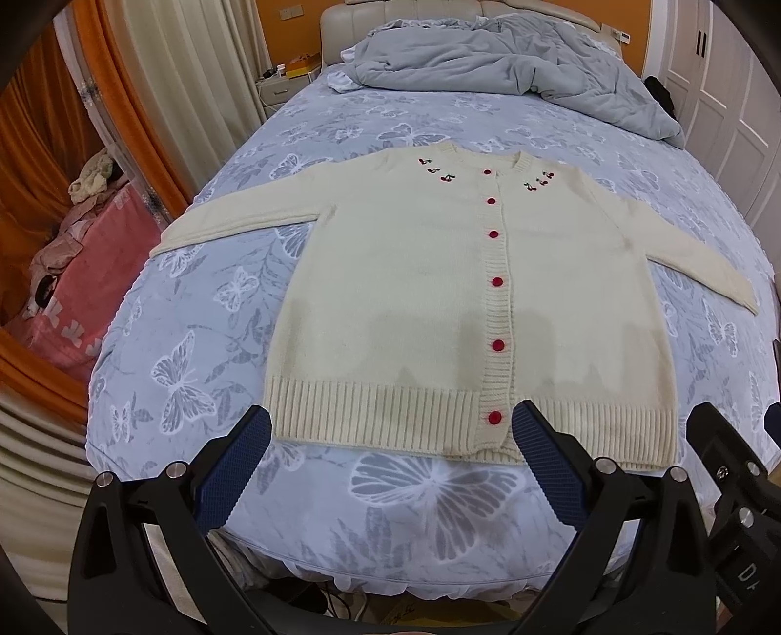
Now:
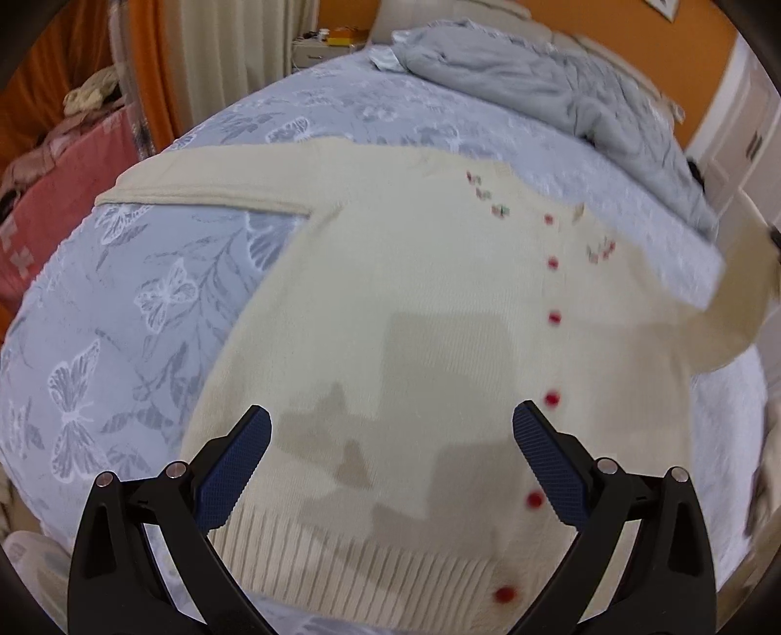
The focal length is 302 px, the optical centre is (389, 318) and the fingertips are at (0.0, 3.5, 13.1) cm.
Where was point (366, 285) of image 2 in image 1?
[362, 248]
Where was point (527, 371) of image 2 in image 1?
[478, 272]
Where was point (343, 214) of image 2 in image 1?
[338, 211]
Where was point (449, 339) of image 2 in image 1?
[420, 266]
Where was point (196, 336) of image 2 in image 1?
[264, 303]
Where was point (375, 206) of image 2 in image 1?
[358, 201]
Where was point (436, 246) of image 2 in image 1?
[403, 214]
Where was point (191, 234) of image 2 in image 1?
[241, 251]
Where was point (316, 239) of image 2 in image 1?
[324, 230]
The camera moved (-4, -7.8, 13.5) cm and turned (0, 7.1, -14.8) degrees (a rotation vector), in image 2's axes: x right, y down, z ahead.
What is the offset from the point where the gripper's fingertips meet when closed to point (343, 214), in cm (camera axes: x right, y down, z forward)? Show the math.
In image 1: (338, 211)
Lens distortion: too large to triangulate
Depth ≈ 28.9 cm
Right of the camera ≈ -4.6 cm
Down from the camera ≈ -10.5 cm
From the fingertips = (right, down, depth) - fingertips = (-4.6, -10.5, 28.9) - (0.0, 3.5, 13.1) = (-4.6, -14.0, 15.8) cm
Between the fingers? no
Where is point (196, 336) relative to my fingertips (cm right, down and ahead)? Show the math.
In image 1: (264, 303)
Lens distortion: too large to triangulate
Depth ≈ 19.7 cm
Right of the camera ≈ -14.8 cm
Down from the camera ≈ 1.3 cm
From the fingertips = (right, down, depth) - fingertips = (-14.8, 1.3, 19.7) - (0.0, 3.5, 13.1) = (-14.8, -2.2, 6.6) cm
Between the fingers? no
